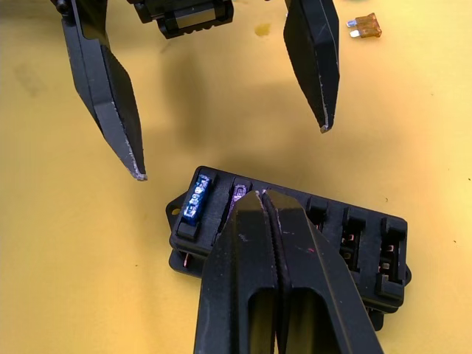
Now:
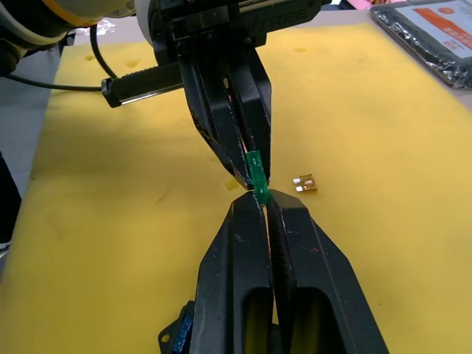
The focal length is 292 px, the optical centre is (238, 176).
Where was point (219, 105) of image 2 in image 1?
moved
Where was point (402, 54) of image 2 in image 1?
out of view
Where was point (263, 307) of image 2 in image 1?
on the gripper
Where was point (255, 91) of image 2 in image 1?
moved
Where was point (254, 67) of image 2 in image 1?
moved
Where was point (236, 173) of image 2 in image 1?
on the gripper
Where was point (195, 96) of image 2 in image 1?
moved
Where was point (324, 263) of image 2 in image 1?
on the gripper
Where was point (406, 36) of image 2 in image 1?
out of view
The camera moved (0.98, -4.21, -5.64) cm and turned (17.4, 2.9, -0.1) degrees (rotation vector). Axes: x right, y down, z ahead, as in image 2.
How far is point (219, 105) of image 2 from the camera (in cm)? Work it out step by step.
Match in image 1: it moved, so can't triangulate
Estimated depth ~ 12.3 cm
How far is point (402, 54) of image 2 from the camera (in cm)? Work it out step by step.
Match in image 1: out of view, so can't triangulate
Estimated depth ~ 45.6 cm
